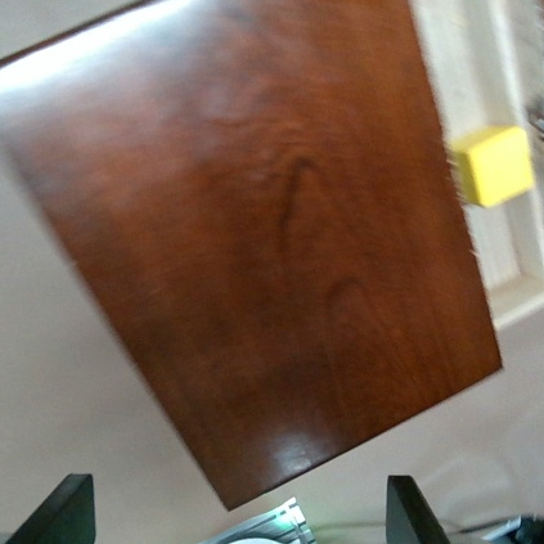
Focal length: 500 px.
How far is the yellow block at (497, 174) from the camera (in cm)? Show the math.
Physical span ~ 6.2 cm
Opposite edges: (486, 129), (504, 201)
Apparent span = sqrt((504 - 486)**2 + (201 - 129)**2) = 74 px
Distance from the camera = focal length * physical span / apparent span = 500 * 6.2 / 74 = 41.9 cm
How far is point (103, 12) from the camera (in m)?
0.442
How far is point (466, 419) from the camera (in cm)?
70.2
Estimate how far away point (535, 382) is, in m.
0.708
